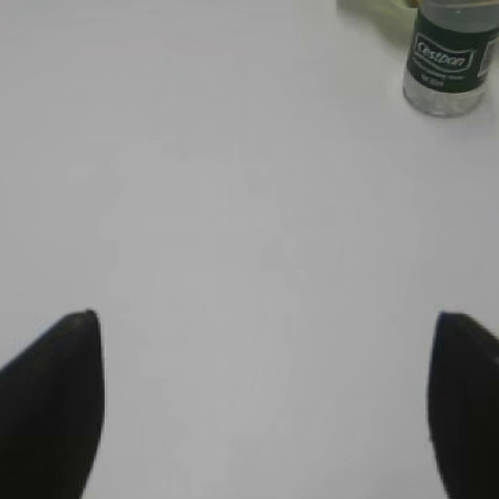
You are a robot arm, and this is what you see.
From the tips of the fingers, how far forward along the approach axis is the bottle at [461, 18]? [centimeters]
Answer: 34.3
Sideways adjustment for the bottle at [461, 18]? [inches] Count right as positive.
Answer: 5.2
